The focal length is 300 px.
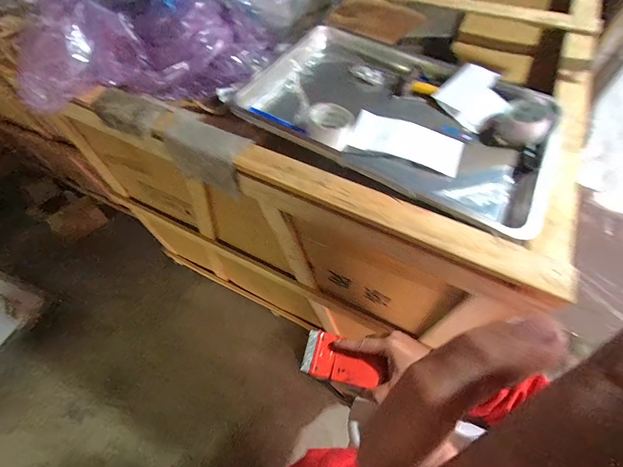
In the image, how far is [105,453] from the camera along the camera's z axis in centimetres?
115.0

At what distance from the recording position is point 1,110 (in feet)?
4.139

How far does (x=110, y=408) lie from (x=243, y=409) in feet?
1.810

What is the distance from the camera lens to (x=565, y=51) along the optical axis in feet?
2.800

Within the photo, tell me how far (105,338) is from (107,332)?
0.034 metres

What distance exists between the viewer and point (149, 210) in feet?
3.561

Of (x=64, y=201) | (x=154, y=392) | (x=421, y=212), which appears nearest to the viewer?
(x=421, y=212)

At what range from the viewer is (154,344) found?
1.450 metres

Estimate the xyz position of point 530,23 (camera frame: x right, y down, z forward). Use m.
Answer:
(0.590, -0.566, 0.815)

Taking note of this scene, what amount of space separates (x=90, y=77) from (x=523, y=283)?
912mm

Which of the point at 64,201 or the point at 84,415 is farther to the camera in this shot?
the point at 64,201

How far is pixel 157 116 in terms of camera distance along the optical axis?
62.1 centimetres

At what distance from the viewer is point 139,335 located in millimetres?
1520

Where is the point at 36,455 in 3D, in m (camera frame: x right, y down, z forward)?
(-1.039, 0.840, 1.143)

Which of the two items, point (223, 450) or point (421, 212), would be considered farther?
point (223, 450)

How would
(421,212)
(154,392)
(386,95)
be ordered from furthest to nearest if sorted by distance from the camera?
(154,392), (386,95), (421,212)

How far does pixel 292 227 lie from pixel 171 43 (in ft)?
1.718

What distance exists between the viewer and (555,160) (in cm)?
65.7

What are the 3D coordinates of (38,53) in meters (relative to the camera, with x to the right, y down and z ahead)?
(-0.551, -0.362, 0.609)

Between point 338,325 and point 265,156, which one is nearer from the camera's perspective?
point 265,156

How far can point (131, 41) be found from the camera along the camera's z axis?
2.298 feet

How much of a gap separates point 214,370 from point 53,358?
82.3 cm

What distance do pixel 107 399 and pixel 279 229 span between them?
1.194 meters
